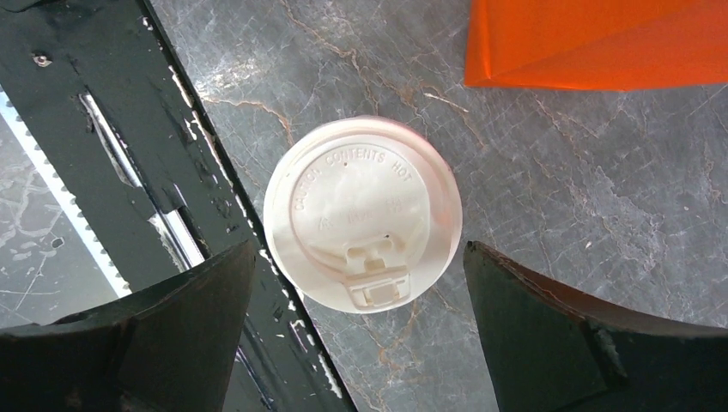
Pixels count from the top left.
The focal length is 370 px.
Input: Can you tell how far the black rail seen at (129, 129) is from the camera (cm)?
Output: Around 26.4 centimetres
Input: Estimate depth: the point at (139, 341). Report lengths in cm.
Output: Around 7.3 centimetres
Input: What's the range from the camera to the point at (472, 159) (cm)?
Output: Around 26.9 centimetres
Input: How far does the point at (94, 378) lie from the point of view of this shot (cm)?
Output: Around 6.1 centimetres
